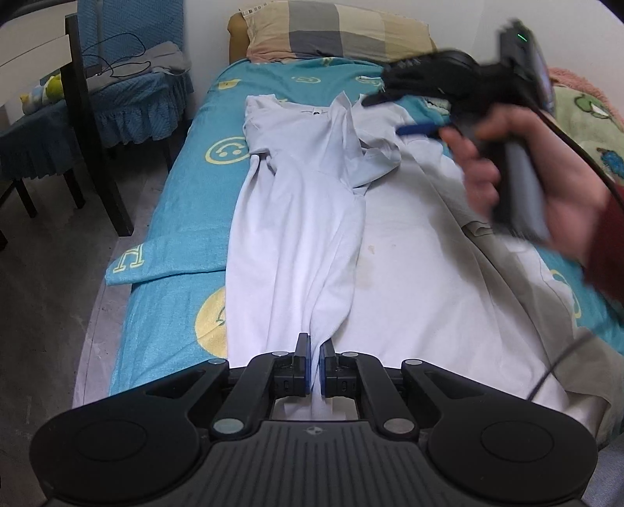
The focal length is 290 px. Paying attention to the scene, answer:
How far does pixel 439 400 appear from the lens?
0.220 ft

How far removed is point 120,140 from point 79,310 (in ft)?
1.888

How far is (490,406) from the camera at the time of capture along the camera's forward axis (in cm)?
6.1

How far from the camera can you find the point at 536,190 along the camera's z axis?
145mm

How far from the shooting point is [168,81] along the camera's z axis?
68.0 cm

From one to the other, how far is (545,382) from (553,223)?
0.475 feet

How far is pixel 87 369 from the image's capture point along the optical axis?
0.519m

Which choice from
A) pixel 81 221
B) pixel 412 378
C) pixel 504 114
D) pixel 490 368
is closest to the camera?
pixel 412 378

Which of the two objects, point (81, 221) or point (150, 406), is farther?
point (81, 221)

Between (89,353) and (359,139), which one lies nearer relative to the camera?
(359,139)

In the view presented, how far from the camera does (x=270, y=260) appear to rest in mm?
227

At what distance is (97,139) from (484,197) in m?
0.814

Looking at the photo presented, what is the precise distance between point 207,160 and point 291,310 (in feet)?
0.906

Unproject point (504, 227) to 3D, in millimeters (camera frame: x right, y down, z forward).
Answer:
(127, -29, 163)

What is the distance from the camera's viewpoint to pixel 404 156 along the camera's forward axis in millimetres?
355

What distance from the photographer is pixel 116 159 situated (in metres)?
1.018

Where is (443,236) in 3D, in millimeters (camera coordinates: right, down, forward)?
(130, -35, 272)

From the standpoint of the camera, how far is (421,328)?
0.681 ft

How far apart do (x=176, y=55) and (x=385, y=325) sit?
1130mm

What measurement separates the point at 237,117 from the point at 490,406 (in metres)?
0.534

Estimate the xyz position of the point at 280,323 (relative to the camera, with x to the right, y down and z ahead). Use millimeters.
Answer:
(-23, 34, 192)

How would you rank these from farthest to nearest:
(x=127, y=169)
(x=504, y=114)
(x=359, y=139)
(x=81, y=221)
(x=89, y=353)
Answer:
(x=127, y=169) → (x=81, y=221) → (x=89, y=353) → (x=359, y=139) → (x=504, y=114)
